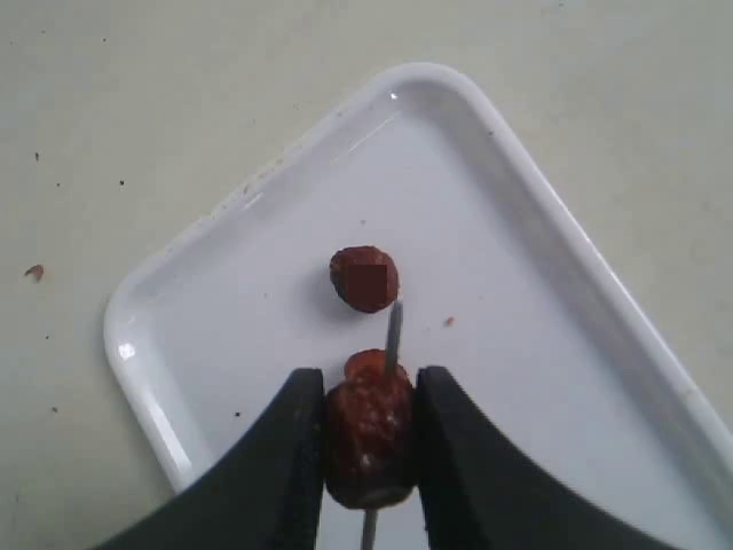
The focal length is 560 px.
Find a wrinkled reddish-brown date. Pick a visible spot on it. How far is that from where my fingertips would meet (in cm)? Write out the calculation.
Where the fingertips would meet: pixel (371, 411), depth ≈ 12.0 cm
Wrinkled reddish-brown date: pixel (370, 453), depth ≈ 10.2 cm
Forward = object depth - fingertip depth = 10.2 - 12.0 = -1.8 cm
Right of the fingertips ≈ 0.0 cm
Down from the fingertips ≈ 0.2 cm
Straight-line distance = √(forward² + right² + down²) = √((-1.8)² + 0.0² + 0.2²) = 1.8 cm
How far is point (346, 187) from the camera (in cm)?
22.4
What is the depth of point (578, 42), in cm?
19.6
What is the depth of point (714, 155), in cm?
18.3
